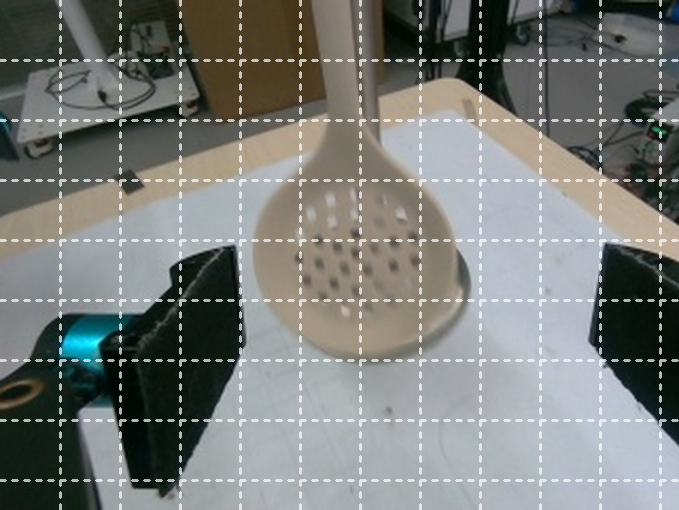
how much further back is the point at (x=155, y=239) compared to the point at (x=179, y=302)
361 millimetres
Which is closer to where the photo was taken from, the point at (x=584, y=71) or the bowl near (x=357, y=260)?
the bowl near (x=357, y=260)
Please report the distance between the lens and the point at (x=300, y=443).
287 millimetres
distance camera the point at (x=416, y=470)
266 millimetres
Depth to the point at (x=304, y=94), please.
1931 millimetres
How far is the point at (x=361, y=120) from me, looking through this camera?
200 millimetres
